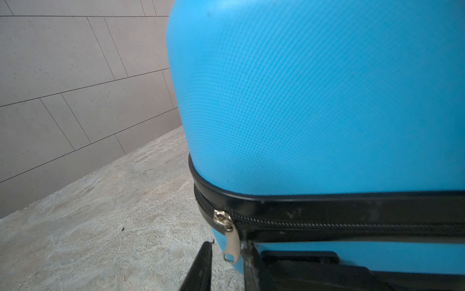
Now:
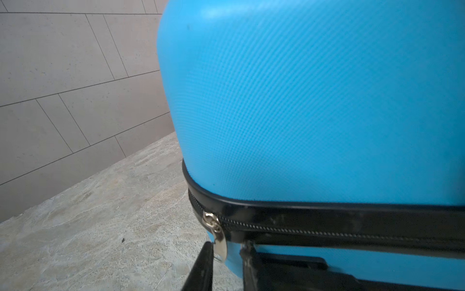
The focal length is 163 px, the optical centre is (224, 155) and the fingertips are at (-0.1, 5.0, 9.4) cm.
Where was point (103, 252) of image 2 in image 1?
[104, 240]
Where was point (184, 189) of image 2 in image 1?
[181, 183]
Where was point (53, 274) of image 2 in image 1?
[57, 260]
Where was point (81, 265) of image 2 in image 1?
[84, 251]
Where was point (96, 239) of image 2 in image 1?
[98, 229]
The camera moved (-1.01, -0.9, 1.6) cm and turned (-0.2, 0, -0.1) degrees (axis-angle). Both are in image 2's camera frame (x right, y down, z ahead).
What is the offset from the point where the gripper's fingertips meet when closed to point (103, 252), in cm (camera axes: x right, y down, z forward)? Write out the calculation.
In image 1: (104, 240)
Lens distortion: small
With the camera's turn undone = (104, 240) rotated by (0.2, 0, 0.1) degrees = (104, 239)
Parallax in y = 239 - 252 = -13 px
Pixels from centre = 239 - 155 = 84 px
Depth = (focal length · move down - pixels from centre · move ahead) / parallax = (163 · (-0.9) - 84 · 1.6) / (-13) = (-146.7 - 134.4) / (-13) = -281.1 / (-13) = 21.6 cm
Right of the camera ≈ -16.0 cm
Down from the camera ≈ 12.0 cm
Offset = (right, down, depth) - fingertips = (-16.0, 12.0, 21.6) - (-0.1, 5.0, 9.4) = (-15.9, 7.0, 12.2) cm
Would closing now pinch that exact spot? no
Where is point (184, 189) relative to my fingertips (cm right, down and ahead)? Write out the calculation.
In image 1: (181, 183)
Lens distortion: small
With the camera's turn undone = (181, 183) rotated by (0.2, 0, 0.1) degrees = (181, 182)
Parallax in y = 182 - 189 = -7 px, too small to triangulate
Estimated depth ≈ 30.2 cm
Right of the camera ≈ -7.4 cm
Down from the camera ≈ 5.9 cm
Offset = (right, down, depth) - fingertips = (-7.4, 5.9, 30.2) - (-0.1, 5.0, 9.4) = (-7.3, 0.9, 20.8) cm
Would closing now pinch that exact spot? no
